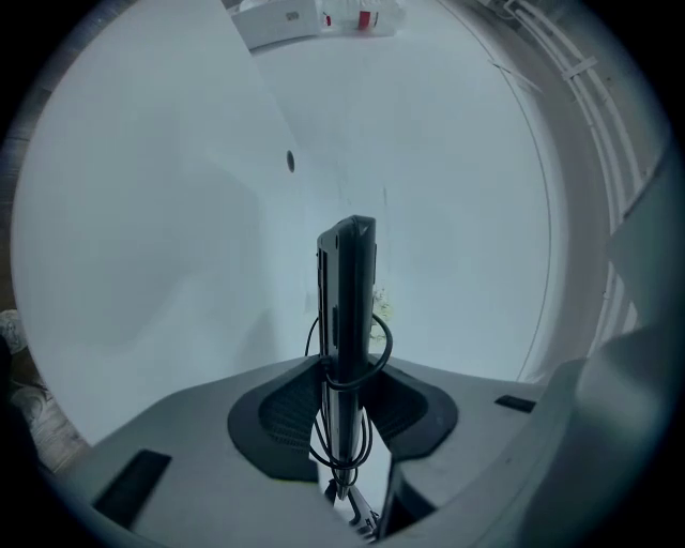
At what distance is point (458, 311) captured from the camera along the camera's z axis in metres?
0.642

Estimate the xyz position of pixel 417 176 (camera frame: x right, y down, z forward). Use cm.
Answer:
(29.5, -39.2, 54.9)

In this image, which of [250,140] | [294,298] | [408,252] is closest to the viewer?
[250,140]

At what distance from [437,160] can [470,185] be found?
0.188 metres

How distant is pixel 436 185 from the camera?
55.4 centimetres

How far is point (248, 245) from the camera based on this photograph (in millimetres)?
252

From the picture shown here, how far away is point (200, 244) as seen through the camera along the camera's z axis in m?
0.145

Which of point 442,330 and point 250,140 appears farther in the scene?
point 442,330

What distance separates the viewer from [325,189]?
0.561 metres

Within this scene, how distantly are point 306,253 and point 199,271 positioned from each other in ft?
1.503

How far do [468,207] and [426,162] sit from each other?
262 millimetres

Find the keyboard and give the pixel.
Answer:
[345, 310]

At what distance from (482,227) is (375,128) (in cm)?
62.4

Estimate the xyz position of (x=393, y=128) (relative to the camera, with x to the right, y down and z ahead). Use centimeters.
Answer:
(20.5, -60.1, 51.5)

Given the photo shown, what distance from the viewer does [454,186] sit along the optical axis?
55.1cm

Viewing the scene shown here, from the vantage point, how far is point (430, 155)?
0.532m

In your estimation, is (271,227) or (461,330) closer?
(271,227)

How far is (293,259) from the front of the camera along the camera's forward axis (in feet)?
1.594
